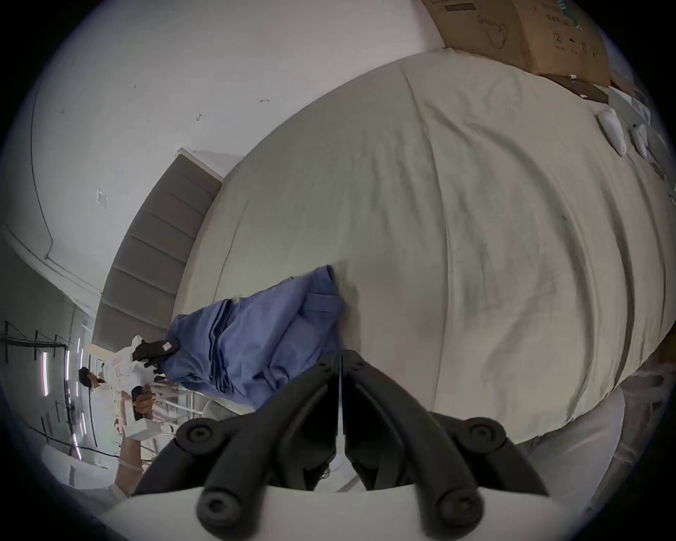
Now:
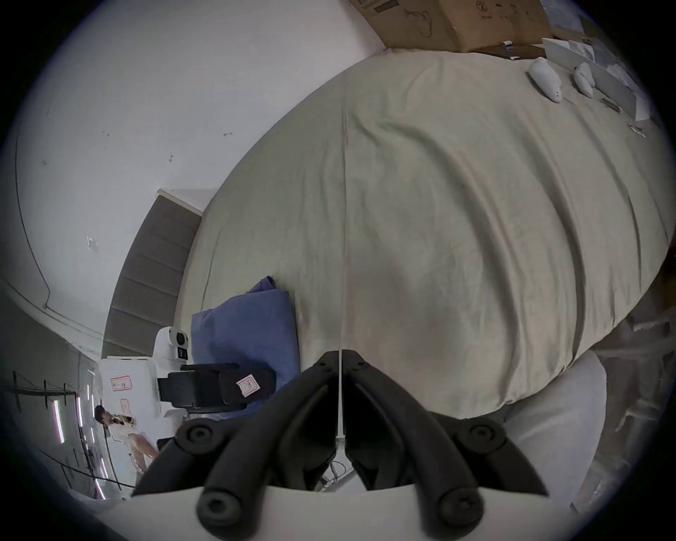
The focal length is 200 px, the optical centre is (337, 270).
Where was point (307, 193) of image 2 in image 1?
[382, 175]
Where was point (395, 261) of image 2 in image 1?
[503, 277]
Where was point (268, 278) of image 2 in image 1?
[328, 267]
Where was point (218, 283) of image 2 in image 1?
[244, 258]
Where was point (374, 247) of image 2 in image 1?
[479, 256]
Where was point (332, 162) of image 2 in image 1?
[412, 149]
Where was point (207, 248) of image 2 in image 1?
[228, 216]
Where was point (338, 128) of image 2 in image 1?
[413, 114]
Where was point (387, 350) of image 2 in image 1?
[487, 372]
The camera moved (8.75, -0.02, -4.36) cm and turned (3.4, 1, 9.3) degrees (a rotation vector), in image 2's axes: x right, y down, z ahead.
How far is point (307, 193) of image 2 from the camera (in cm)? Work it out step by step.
Same point in image 1: (382, 175)
Lens distortion: too large to triangulate
Depth: about 31.4 cm
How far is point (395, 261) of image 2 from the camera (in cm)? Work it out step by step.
Same point in image 1: (503, 277)
Lens distortion: too large to triangulate
Depth: about 18.1 cm
